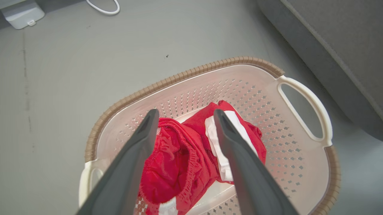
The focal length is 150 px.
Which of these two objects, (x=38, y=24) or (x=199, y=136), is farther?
(x=38, y=24)

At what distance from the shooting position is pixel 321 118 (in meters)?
0.18

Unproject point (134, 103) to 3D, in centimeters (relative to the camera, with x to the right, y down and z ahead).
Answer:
(-7.6, 0.0, 19.4)

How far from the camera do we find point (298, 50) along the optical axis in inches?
14.67

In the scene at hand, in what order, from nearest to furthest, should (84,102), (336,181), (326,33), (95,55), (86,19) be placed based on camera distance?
(336,181) → (326,33) → (84,102) → (95,55) → (86,19)

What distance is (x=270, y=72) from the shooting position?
220 mm

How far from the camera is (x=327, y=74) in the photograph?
321mm

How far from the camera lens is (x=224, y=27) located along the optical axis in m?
0.45

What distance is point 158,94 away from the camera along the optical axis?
8.24 inches

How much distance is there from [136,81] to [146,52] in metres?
0.09

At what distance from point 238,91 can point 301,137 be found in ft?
0.41

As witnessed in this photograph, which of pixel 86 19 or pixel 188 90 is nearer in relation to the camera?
pixel 188 90

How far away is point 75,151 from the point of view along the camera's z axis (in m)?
0.30

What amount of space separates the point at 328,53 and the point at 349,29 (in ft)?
0.18

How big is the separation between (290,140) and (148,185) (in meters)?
0.23

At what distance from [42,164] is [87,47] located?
29.8 centimetres

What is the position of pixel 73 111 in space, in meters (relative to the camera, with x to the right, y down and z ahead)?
(-0.273, 0.019, 0.330)

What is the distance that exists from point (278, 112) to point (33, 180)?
1.623ft

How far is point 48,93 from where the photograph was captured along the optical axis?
1.109 ft

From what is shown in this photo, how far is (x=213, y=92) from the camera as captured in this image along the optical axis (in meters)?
0.28

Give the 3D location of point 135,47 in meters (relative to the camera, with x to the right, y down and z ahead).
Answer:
(-0.153, -0.153, 0.399)

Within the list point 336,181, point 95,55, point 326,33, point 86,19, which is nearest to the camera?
point 336,181

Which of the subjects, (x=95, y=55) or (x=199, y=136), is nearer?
(x=199, y=136)
